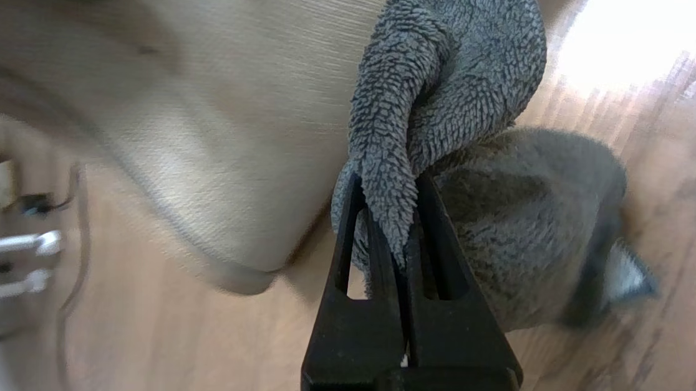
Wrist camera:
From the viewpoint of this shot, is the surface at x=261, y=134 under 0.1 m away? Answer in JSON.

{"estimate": false}

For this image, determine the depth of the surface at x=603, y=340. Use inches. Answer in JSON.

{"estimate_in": 9.9}

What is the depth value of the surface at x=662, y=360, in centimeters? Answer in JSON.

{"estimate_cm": 22.9}

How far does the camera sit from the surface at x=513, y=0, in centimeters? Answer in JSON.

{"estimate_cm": 11.3}

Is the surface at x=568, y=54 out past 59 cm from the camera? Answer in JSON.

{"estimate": false}

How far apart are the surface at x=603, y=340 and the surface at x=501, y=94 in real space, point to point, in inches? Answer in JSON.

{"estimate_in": 8.5}

